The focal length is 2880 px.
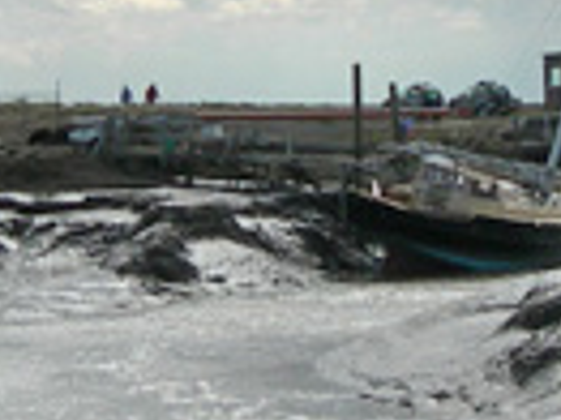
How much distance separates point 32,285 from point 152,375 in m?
16.0

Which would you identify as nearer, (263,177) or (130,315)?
(130,315)

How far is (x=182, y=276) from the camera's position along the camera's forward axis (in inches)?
1979

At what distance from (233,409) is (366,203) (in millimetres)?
25426

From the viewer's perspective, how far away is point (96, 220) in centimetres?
5540

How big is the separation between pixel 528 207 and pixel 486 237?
348cm

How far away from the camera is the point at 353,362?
3400 cm

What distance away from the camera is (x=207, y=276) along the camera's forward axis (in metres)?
50.8

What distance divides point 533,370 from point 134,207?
27.8 m

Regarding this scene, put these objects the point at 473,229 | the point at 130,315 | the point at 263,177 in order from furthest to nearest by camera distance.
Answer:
the point at 263,177, the point at 473,229, the point at 130,315

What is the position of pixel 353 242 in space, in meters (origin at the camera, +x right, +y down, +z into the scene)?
(1.45, 0.64, 57.13)

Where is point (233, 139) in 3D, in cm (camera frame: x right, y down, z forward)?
(-109, -166, 6782)

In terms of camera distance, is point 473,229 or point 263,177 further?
point 263,177

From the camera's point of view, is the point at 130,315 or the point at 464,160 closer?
the point at 130,315

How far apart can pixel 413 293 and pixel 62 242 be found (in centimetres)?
945

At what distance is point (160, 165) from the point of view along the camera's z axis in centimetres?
6703

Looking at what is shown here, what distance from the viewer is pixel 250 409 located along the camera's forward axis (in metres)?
29.2

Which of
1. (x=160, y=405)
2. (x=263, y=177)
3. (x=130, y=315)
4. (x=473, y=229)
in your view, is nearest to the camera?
(x=160, y=405)

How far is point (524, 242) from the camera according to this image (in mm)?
53810

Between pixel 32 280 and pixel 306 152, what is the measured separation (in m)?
19.4

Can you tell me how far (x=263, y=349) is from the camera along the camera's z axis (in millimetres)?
36467

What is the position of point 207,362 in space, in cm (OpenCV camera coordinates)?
(-87, 182, 3469)

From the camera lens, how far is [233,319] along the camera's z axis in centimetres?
4181
